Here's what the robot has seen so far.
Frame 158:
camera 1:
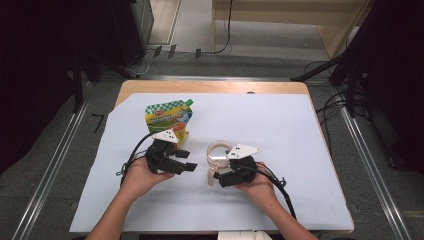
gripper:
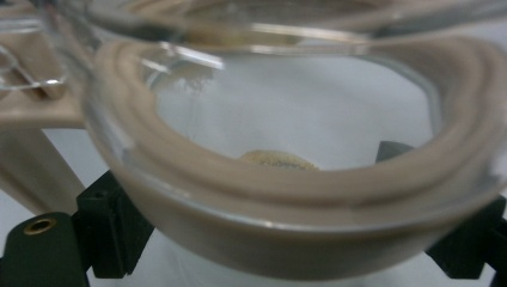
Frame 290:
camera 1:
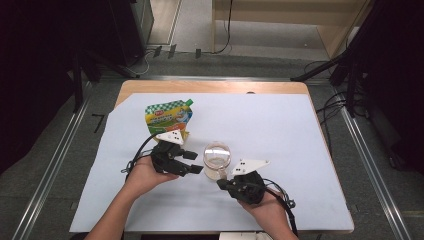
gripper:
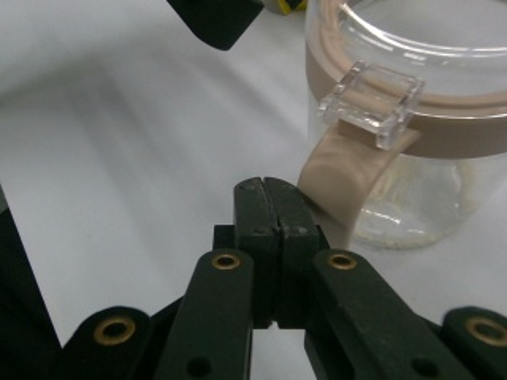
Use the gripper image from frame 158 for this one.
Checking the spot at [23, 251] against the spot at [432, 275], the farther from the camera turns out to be the spot at [432, 275].
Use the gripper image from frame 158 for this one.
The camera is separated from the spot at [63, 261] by 0.05 metres.
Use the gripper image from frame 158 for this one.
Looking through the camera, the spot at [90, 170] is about 0.16 metres away.
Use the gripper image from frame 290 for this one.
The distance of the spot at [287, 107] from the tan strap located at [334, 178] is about 0.13 metres.
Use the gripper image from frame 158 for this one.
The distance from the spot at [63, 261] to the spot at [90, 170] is 0.12 metres.
